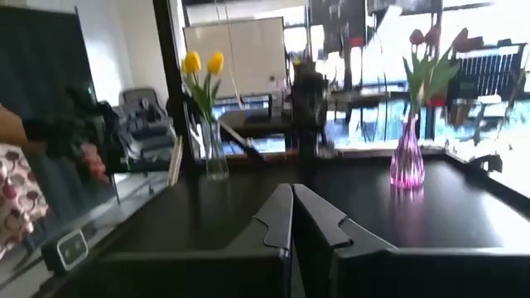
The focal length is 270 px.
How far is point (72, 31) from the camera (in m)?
2.315
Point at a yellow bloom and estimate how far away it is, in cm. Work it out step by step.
Pixel: (216, 61)
Endpoints: (215, 53), (215, 74)
Size in the image = 74 − 53 = 21 px
Real size ≈ 4.4 cm
Distance = focal length × real size ÷ size in the image = 270 × 4.4 ÷ 21 = 56.6 cm
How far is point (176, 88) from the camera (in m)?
0.748
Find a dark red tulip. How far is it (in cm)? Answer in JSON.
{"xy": [416, 38], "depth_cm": 56.3}
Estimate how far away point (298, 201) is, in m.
0.087
